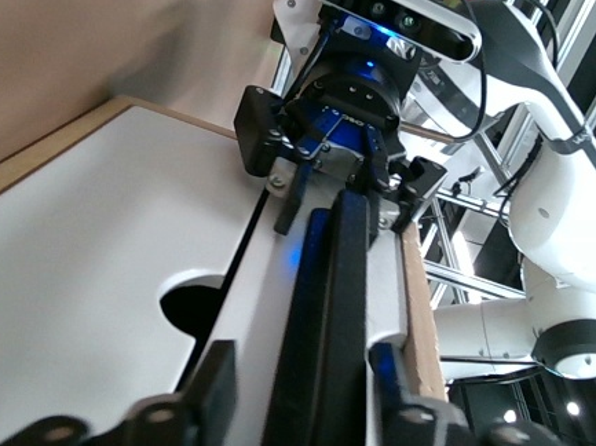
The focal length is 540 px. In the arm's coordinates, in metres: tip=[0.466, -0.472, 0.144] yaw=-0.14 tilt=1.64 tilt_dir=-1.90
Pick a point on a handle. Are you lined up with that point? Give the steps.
Handle: at (333, 287)
Spot straight below the gripper: (302, 369)
Offset right in the image ≈ 0.016 m
Offset up in the image ≈ -0.026 m, after correcting for the viewing angle (in raw pixels, the point is above the landing spot)
Image right, in the arm's axes = (cos(yaw), sin(yaw)) = (cos(-0.14), sin(-0.14)) = (0.990, -0.140)
Image up, in the arm's axes = (-sin(yaw), cos(yaw)) = (0.140, 0.990)
Move = offset right · image right + offset up · image up = 0.016 · (0.990, -0.140) + (-0.026) · (0.140, 0.990) = (0.012, -0.028) m
Goal = tip + move = (0.466, -0.472) + (0.012, -0.028) = (0.478, -0.500) m
Length of the move = √(0.012² + (-0.028)²) = 0.030 m
Lined up (within 0.02 m)? 0.030 ≥ 0.02, so no
